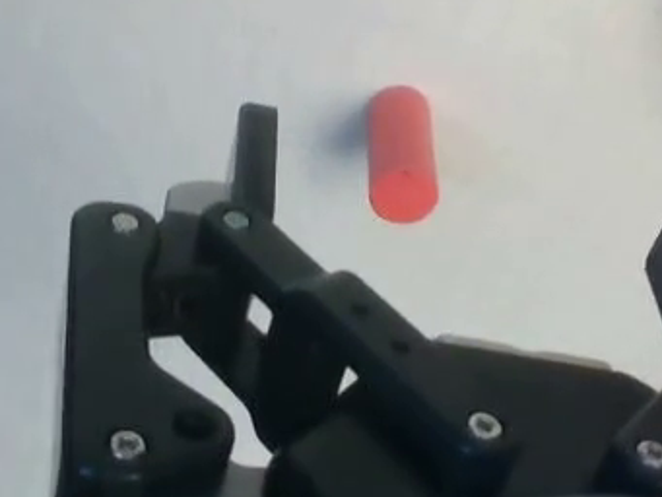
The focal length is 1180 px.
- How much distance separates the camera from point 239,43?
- Approximately 51.1 centimeters.
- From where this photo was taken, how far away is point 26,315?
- Approximately 60.8 centimeters.
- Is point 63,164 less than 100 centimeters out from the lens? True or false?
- True.
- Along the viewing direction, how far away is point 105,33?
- Approximately 50.8 centimeters.
